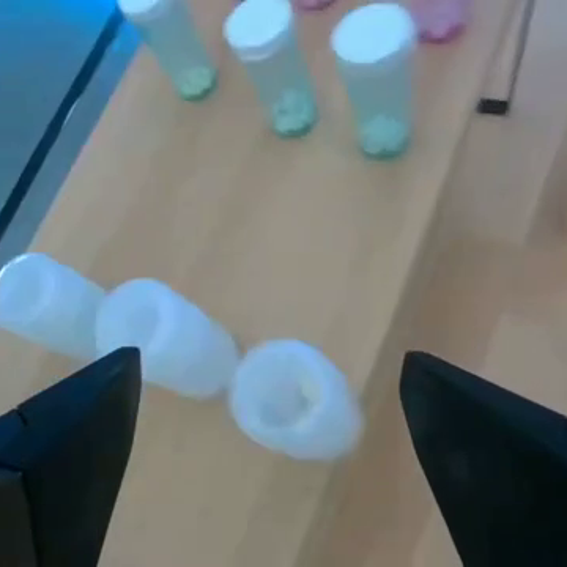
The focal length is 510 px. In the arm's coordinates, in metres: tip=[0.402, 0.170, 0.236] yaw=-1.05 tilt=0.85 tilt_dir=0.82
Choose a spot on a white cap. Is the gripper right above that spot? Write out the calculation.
White cap: at (262, 41)
Going straight down, the gripper lands at: (307, 412)
Error right in the image ≈ -0.005 m
Error up in the image ≈ 0.140 m
Image right, in the arm's axes = (cos(yaw), sin(yaw)) = (cos(-1.05), sin(-1.05)) = (0.498, -0.867)
Image up, in the arm's axes = (-sin(yaw), cos(yaw)) = (0.867, 0.498)
Move = error right · image right + error up · image up = -0.005 · (0.498, -0.867) + 0.140 · (0.867, 0.498) = (0.119, 0.074) m
Target = tip + move = (0.402, 0.170) + (0.119, 0.074) = (0.521, 0.244) m
Length of the move = √(0.119² + 0.074²) = 0.140 m
Lined up (within 0.02 m)? 0.140 ≥ 0.02, so no
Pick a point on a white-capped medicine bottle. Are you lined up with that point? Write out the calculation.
White-capped medicine bottle: at (374, 38)
Going straight down, the gripper lands at: (307, 412)
Error right in the image ≈ 0.035 m
Error up in the image ≈ 0.123 m
Image right, in the arm's axes = (cos(yaw), sin(yaw)) = (cos(-1.05), sin(-1.05)) = (0.498, -0.867)
Image up, in the arm's axes = (-sin(yaw), cos(yaw)) = (0.867, 0.498)
Move = error right · image right + error up · image up = 0.035 · (0.498, -0.867) + 0.123 · (0.867, 0.498) = (0.124, 0.031) m
Target = tip + move = (0.402, 0.170) + (0.124, 0.031) = (0.526, 0.201) m
Length of the move = √(0.124² + 0.031²) = 0.128 m
Lined up (within 0.02 m)? 0.128 ≥ 0.02, so no
